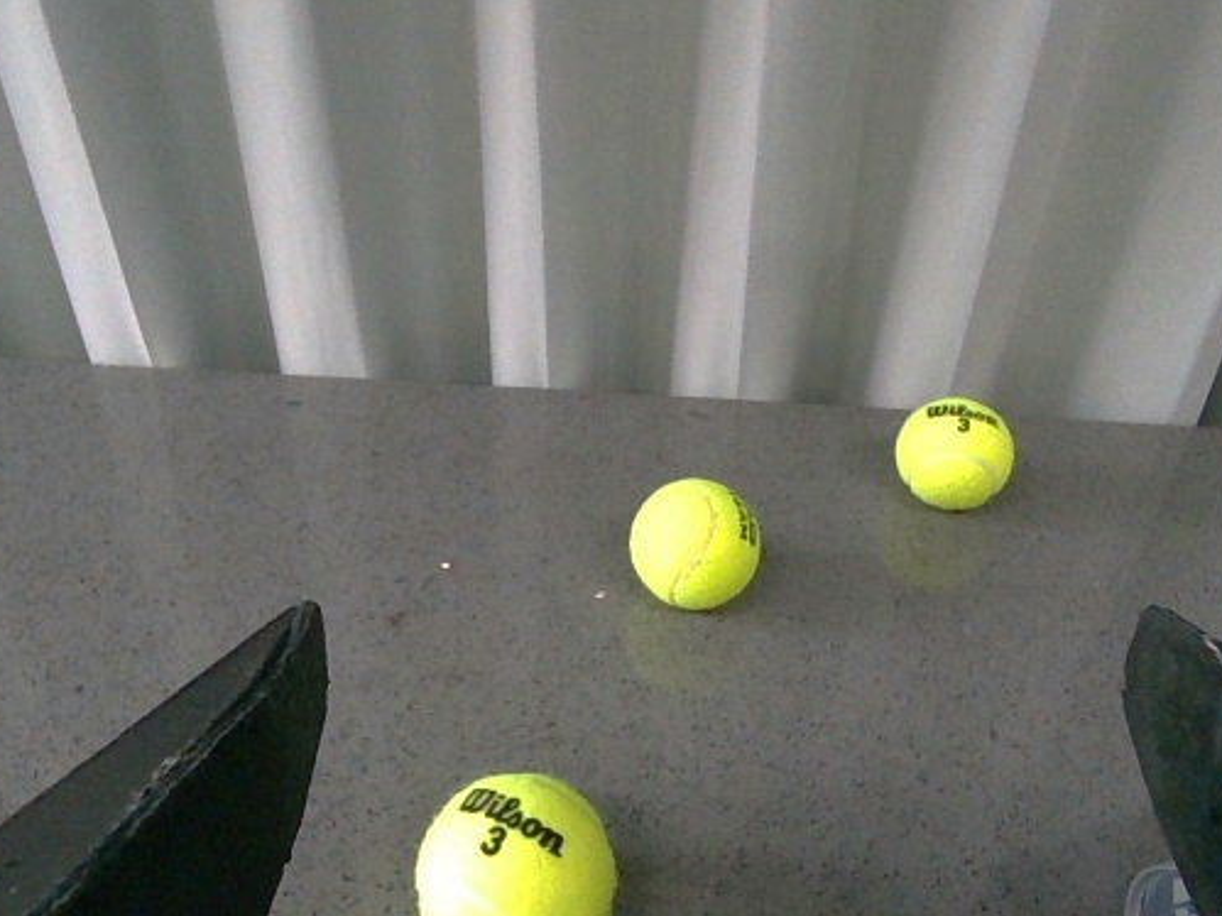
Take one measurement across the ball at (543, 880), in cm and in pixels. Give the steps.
Real span ≈ 6.7 cm
Edge pixels: (417, 880), (615, 880)
Apparent span = 615 − 417 = 198 px
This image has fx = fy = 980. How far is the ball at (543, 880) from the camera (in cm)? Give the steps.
Depth = focal length × real span / apparent span = 980 × 6.7 / 198 = 33.2 cm
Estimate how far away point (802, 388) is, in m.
0.728
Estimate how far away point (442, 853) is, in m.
0.321
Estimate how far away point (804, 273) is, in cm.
66.8
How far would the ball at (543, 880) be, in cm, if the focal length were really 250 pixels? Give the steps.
Depth = focal length × real span / apparent span = 250 × 6.7 / 198 = 8.5 cm
